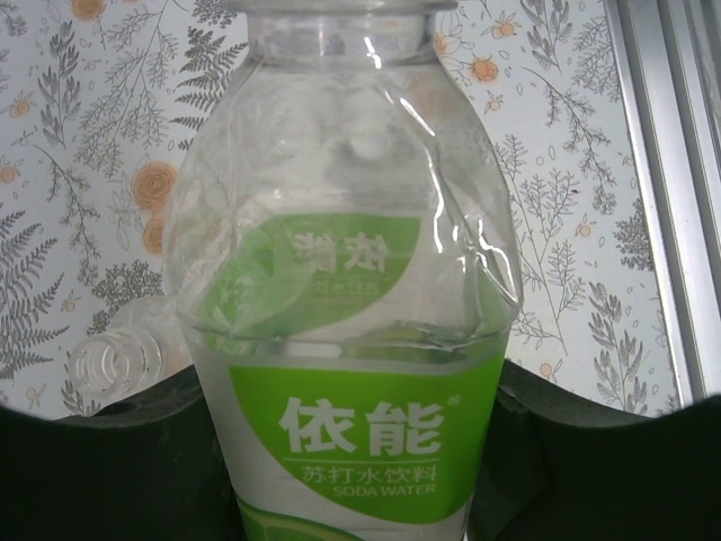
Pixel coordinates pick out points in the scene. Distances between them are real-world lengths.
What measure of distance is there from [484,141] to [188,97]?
0.241 meters

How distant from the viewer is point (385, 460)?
0.236 ft

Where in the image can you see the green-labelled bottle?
(348, 339)

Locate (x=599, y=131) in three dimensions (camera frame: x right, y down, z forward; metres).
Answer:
(0.186, -0.107, 0.334)

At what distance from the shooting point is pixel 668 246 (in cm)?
32.3

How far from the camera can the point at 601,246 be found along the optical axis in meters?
0.326

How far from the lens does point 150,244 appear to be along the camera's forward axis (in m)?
0.349

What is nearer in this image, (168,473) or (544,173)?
(168,473)

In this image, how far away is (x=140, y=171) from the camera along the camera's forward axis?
356mm

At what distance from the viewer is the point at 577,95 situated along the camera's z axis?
33.8 centimetres

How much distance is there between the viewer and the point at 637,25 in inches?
13.41

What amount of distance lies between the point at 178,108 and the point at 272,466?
1.158 feet

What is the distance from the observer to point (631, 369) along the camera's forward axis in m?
0.316

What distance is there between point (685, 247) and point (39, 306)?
0.499 metres

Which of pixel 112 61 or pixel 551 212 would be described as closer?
pixel 551 212

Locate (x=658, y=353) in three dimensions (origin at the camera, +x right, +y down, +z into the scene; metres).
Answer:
(0.219, 0.059, 0.316)

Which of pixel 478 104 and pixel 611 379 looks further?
pixel 478 104
